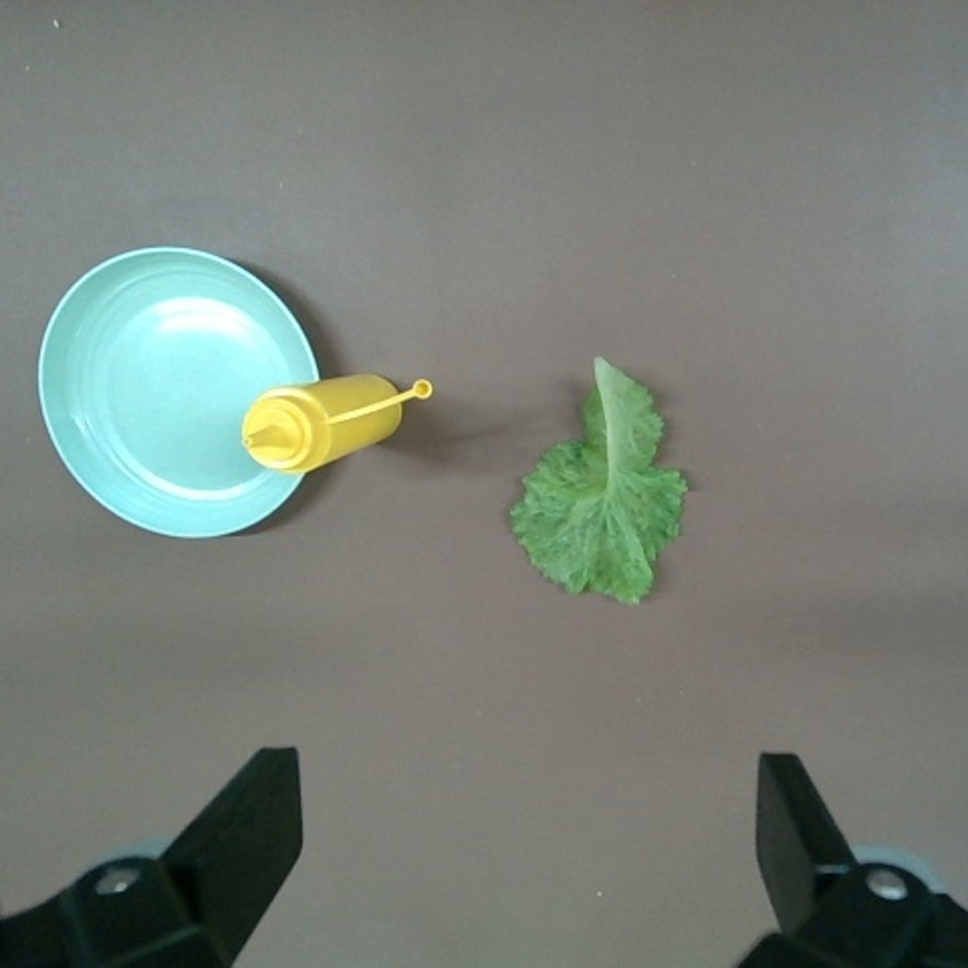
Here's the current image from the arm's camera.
Q: The yellow squeeze bottle on the left side of the tool? Answer yes or no.
A: Yes
Q: Compute the distance along the gripper's forward axis from the finger tips to the yellow squeeze bottle.
A: Around 10 in
Q: Is the leaf still farther away than 8 in along the line the tool tip is pointing? Answer yes or no.
A: Yes
Q: Tell me if the leaf is further right than the fingers. Answer yes or no.
A: Yes
